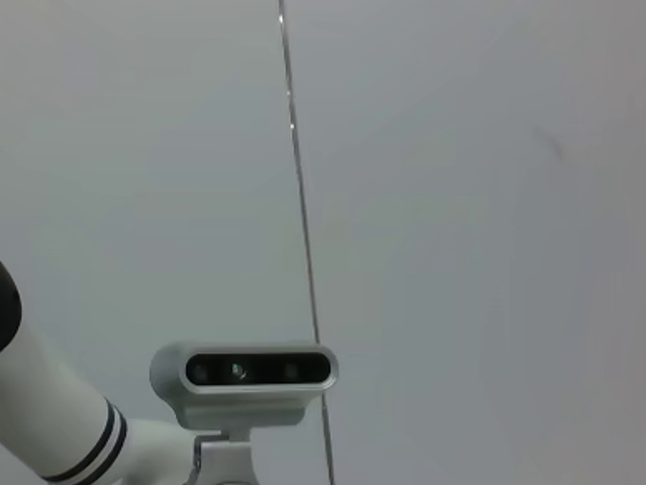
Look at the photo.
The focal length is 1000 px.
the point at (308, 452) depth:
904 mm
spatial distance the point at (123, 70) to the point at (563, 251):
441 mm
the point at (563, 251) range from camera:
961 mm
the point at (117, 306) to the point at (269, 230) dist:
154 mm
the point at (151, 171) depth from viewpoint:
899 mm
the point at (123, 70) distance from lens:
903 mm
